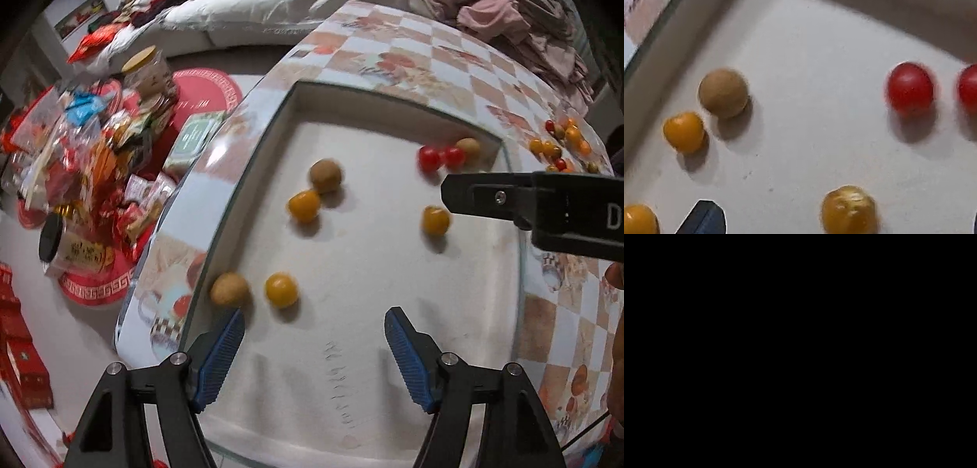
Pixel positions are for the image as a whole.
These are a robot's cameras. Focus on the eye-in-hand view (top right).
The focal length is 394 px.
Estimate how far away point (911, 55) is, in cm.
18.0
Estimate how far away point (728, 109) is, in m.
0.18
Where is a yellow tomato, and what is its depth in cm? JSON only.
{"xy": [849, 216], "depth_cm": 14.7}
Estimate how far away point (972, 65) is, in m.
0.16
